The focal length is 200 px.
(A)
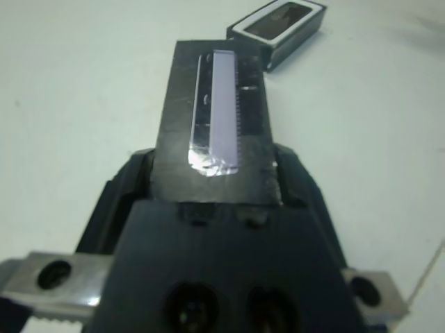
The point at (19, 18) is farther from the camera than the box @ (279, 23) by 49 millimetres.
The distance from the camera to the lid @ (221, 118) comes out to 98 millimetres.
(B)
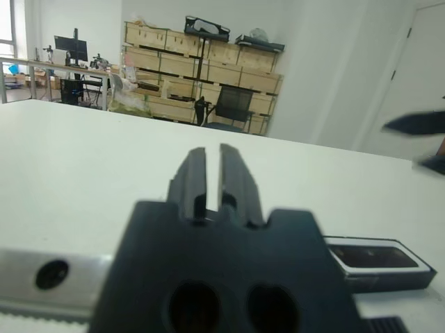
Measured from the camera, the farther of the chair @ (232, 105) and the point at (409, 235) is the chair @ (232, 105).
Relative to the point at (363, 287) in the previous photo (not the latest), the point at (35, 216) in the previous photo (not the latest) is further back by 53 millimetres.
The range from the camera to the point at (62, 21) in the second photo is 3175 millimetres.
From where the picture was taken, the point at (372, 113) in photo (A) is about 149 millimetres away.
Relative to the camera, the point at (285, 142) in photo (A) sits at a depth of 133 millimetres.
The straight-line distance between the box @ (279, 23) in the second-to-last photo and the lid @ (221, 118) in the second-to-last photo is 140 millimetres.
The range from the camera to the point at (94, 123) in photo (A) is 135 millimetres.
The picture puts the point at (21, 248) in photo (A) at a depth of 94 millimetres.
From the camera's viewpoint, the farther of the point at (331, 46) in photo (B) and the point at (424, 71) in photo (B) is the point at (331, 46) in photo (B).
